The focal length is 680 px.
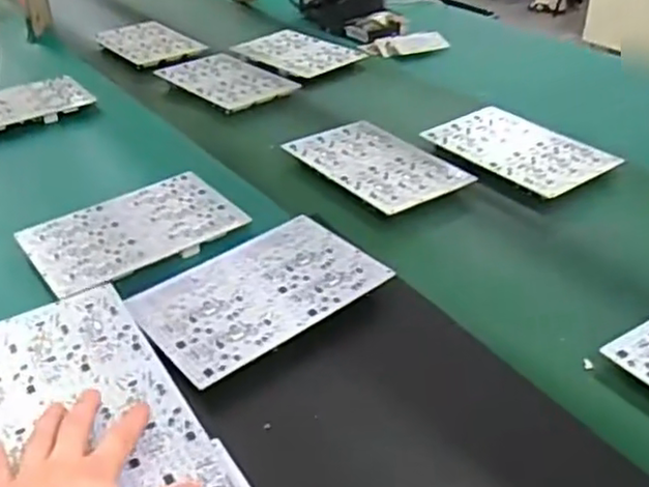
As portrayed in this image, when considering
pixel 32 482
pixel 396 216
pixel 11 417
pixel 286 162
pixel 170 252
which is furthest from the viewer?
pixel 286 162

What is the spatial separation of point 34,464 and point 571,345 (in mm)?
428

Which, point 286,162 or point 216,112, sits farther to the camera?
point 216,112

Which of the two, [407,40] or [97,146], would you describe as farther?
[407,40]

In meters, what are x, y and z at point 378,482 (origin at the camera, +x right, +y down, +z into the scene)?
(0.037, 0.163, 0.470)

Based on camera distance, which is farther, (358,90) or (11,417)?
(358,90)

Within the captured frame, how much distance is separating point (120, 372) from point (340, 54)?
74.6cm

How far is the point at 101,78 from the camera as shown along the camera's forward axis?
107.0 centimetres

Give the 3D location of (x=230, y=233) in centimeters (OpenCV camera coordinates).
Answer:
(-9.7, -1.0, 70.4)

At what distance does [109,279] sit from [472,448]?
0.359 metres

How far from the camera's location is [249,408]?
0.512 metres

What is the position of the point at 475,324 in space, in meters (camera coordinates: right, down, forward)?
(0.138, 0.074, 0.629)

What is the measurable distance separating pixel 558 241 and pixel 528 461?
12.60 inches

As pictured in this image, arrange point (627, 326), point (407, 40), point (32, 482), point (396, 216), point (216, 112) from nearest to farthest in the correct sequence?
1. point (32, 482)
2. point (627, 326)
3. point (396, 216)
4. point (216, 112)
5. point (407, 40)

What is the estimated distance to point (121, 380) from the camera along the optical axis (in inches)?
20.47

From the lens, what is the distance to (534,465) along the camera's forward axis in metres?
0.472

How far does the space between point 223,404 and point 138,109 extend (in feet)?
1.938

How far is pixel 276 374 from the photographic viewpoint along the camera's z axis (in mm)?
542

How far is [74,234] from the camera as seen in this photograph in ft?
2.269

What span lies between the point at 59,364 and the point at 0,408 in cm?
5.4

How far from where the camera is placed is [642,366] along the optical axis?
53.9 cm

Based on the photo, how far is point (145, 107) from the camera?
0.981 metres

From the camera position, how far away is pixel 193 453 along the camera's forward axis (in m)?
0.466
